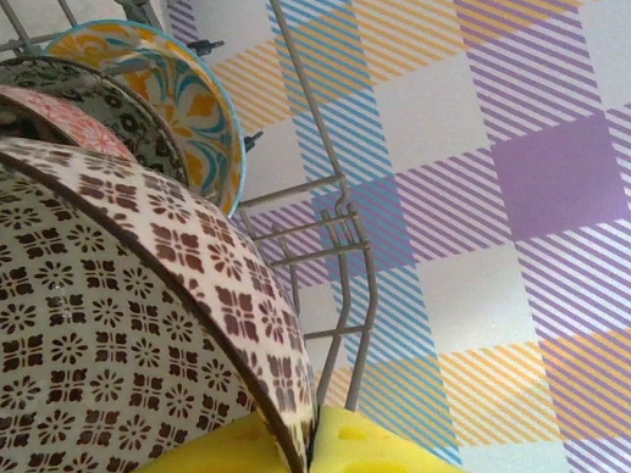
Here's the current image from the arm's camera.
<question>How far back from the lens is the pinkish-red bowl at pixel [17, 115]? Report lengths in inches.</question>
<answer>About 5.8 inches</answer>
<question>How far back from the lens is the spot at pixel [281, 26]? Report lengths in inches.</question>
<answer>About 11.1 inches</answer>
<question>How far back from the lens is the spot at pixel [398, 90]? Report lengths in inches.</question>
<answer>About 18.0 inches</answer>
<question>How far back from the lens is the spot at pixel [114, 416]? Report lengths in inches.</question>
<answer>About 5.3 inches</answer>
<question>How far back from the lens is the spot at pixel [585, 239]? Report lengths in inches.</question>
<answer>About 15.9 inches</answer>
<question>How far back from the lens is the spot at pixel [601, 404]? Report lengths in inches.</question>
<answer>About 15.8 inches</answer>
